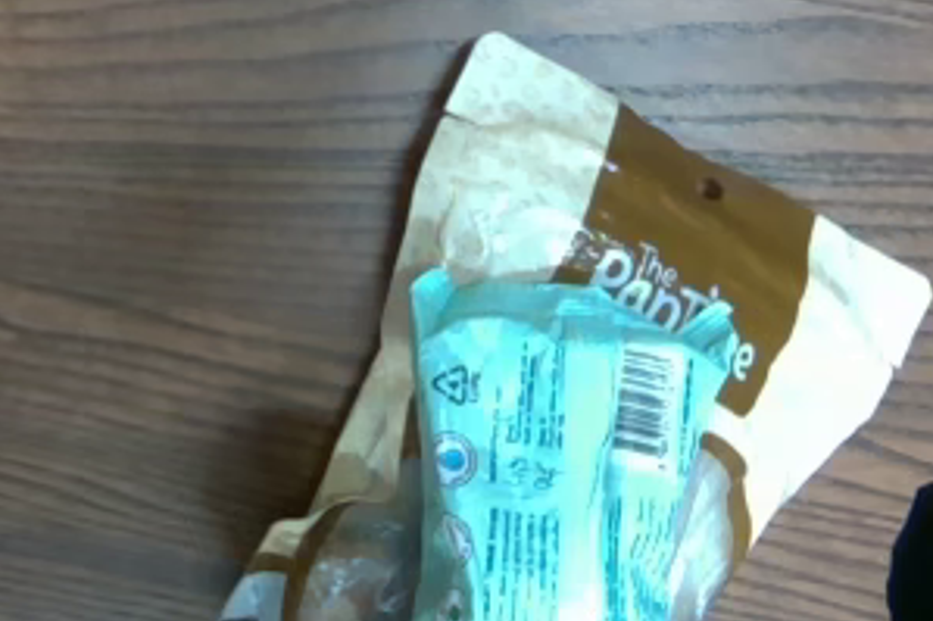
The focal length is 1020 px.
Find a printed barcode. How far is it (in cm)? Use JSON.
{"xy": [650, 372], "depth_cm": 24.4}
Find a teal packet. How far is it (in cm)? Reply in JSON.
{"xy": [566, 391], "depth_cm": 24.3}
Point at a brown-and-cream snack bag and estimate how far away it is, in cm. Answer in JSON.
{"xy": [560, 198], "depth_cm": 26.2}
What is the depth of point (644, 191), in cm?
26.8
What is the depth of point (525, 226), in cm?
26.1
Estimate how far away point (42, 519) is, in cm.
29.8
